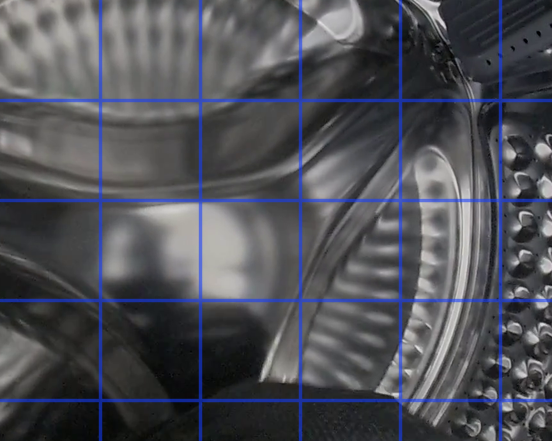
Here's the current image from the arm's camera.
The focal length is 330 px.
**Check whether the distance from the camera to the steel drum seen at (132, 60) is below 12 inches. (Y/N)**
Y

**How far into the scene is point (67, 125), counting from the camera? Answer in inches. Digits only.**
4.7

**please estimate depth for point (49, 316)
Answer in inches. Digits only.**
4.4

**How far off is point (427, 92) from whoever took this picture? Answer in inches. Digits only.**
9.6

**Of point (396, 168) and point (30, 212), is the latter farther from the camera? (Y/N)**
N

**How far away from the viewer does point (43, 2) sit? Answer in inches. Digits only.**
5.1

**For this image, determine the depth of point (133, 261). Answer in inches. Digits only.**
5.0

